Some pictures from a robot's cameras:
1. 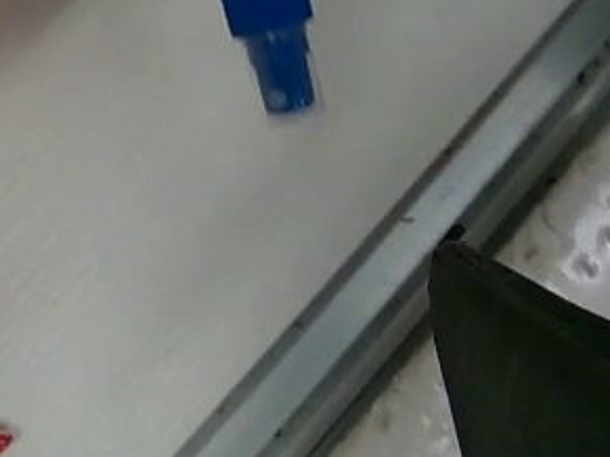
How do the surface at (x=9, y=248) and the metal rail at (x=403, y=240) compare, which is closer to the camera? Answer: The surface at (x=9, y=248)
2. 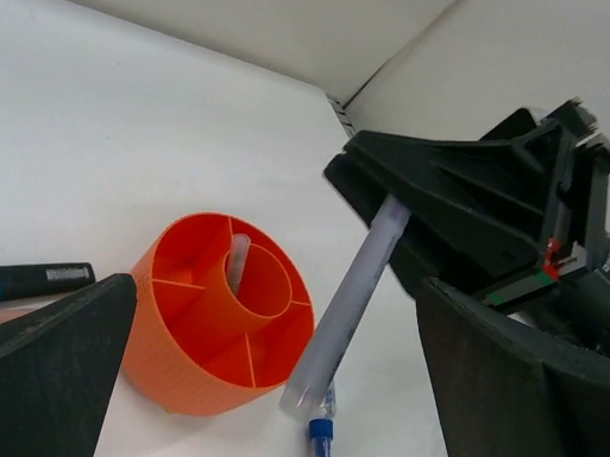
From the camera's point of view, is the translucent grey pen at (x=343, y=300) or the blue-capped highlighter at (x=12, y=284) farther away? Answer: The blue-capped highlighter
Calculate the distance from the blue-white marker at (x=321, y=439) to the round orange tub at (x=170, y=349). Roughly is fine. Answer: Approx. 20 centimetres
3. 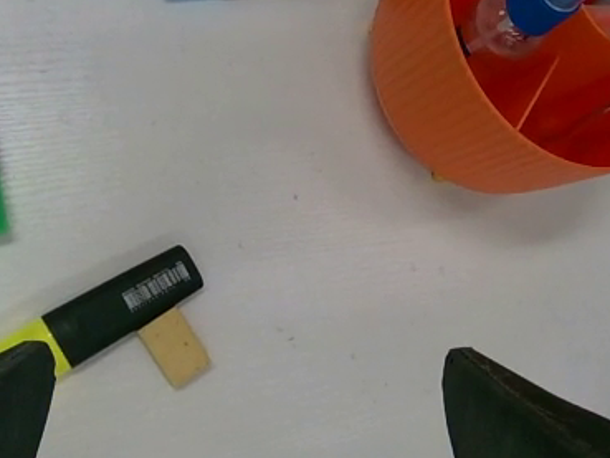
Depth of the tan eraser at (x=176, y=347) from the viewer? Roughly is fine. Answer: Approx. 30 centimetres
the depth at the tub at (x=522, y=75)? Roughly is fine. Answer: Approx. 29 centimetres
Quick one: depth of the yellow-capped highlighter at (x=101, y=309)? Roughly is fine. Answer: Approx. 28 centimetres
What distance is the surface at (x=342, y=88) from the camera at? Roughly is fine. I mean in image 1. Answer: Approx. 33 centimetres
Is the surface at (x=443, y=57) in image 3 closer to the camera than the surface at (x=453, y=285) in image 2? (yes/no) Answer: No
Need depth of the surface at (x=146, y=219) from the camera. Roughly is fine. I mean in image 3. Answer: Approx. 31 centimetres
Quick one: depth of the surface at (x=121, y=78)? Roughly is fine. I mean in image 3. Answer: Approx. 32 centimetres
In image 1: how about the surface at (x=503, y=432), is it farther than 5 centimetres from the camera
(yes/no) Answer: Yes
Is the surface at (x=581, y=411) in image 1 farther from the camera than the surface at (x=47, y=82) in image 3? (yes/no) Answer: No
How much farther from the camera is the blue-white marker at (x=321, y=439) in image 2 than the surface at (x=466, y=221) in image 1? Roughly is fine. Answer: 6 centimetres
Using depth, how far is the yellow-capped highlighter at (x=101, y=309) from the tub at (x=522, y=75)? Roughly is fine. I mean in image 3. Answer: Approx. 21 centimetres
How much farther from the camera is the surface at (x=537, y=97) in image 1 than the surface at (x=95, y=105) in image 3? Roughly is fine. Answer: 6 centimetres
